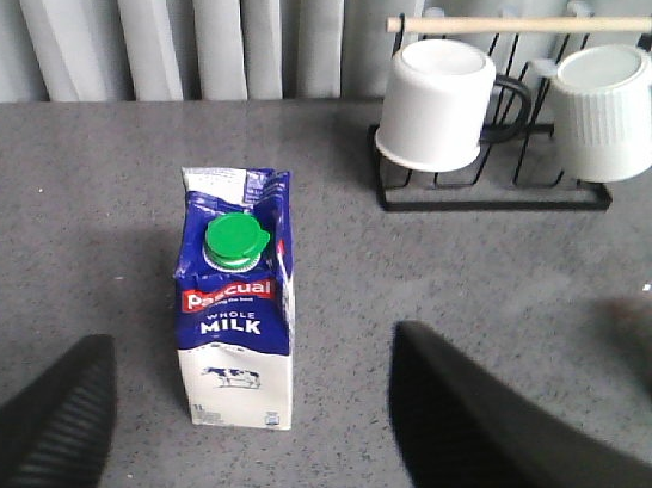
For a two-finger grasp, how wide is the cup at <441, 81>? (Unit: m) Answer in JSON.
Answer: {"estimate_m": 0.125}
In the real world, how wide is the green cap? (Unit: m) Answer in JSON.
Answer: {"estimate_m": 0.034}
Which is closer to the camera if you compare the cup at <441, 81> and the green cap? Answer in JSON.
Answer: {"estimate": "green cap"}
